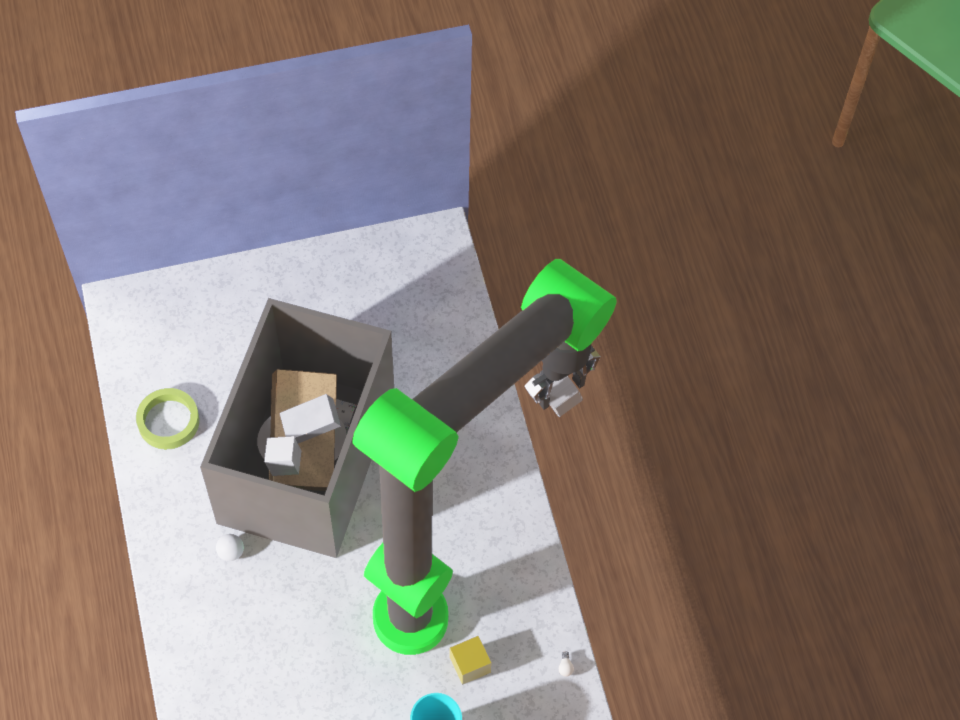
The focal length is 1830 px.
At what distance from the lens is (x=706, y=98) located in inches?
168.71

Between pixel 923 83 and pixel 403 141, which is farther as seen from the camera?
pixel 923 83

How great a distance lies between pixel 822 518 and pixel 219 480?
1546 millimetres

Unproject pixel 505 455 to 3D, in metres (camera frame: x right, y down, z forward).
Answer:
(0.041, 0.154, 2.952)

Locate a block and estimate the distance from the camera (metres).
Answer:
[283, 456], 2.729 metres

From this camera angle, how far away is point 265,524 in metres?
2.825

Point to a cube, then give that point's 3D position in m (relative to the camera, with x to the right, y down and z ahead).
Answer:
(564,396), at (0.126, 0.054, 2.720)

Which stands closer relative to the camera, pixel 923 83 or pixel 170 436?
pixel 170 436

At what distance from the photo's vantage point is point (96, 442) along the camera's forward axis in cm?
384.8

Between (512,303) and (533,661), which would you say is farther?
(512,303)

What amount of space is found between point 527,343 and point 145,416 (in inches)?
33.38

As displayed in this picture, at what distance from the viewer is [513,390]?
3.007 metres

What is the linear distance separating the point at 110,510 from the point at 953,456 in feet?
5.810

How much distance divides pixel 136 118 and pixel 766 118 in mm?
1948

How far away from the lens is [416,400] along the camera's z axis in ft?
7.437

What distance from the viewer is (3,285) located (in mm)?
4020

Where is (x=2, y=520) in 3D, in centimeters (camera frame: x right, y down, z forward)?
(-98.3, 33.0, 376.2)

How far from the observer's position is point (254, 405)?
2.887m

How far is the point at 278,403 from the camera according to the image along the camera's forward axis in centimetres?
280.6
